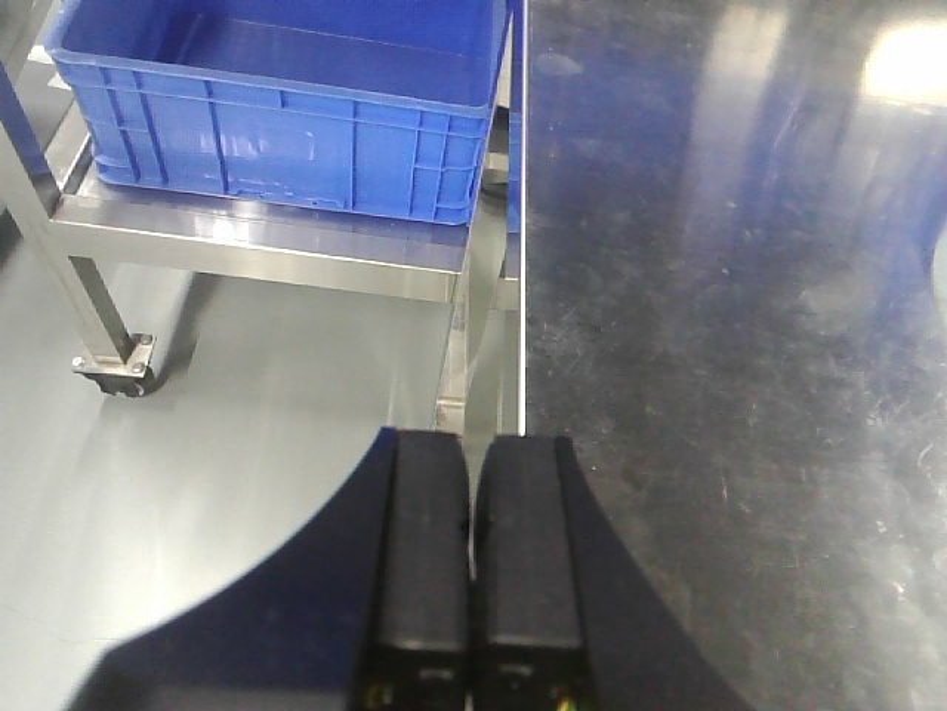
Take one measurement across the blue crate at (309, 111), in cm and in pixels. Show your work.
True span ≈ 39.7 cm
Endpoints: (83, 111), (490, 111)
Span in the image = 490 − 83 = 407 px
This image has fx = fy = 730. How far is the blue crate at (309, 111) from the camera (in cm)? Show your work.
Depth = focal length × true span ÷ span in the image = 730 × 39.7 ÷ 407 = 71.2 cm
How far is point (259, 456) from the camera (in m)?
1.098
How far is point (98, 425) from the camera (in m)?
1.096
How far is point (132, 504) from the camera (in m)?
1.036
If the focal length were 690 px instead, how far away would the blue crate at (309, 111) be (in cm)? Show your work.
Depth = focal length × true span ÷ span in the image = 690 × 39.7 ÷ 407 = 67.3 cm
